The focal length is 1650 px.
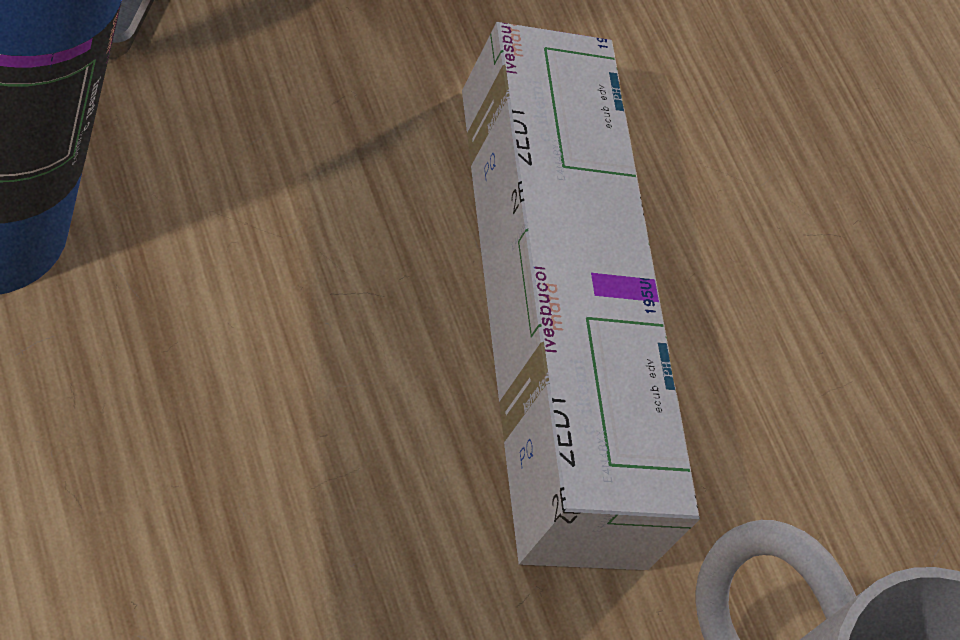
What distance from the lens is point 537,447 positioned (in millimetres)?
514

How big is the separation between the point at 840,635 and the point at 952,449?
20.1cm

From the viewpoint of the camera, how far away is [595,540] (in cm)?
51.0

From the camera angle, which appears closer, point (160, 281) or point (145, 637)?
point (145, 637)

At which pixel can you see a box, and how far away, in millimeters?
[573, 307], 530 millimeters

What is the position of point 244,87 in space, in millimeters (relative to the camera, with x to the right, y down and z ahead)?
(-83, -82, 586)

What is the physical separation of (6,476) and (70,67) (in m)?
0.126

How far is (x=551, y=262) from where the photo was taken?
1.761 feet

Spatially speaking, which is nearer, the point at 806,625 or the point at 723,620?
the point at 723,620

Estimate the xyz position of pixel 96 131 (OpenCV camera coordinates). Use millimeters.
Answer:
(-129, -63, 555)

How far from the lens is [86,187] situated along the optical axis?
54.2 centimetres

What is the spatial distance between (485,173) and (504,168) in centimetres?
2.0

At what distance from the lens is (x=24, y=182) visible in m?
0.465

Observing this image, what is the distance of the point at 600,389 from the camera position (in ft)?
1.694

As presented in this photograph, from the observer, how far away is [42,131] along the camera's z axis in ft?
1.469

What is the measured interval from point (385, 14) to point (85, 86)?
202 millimetres

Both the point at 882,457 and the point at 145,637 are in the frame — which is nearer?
the point at 145,637

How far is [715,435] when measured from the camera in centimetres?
57.4
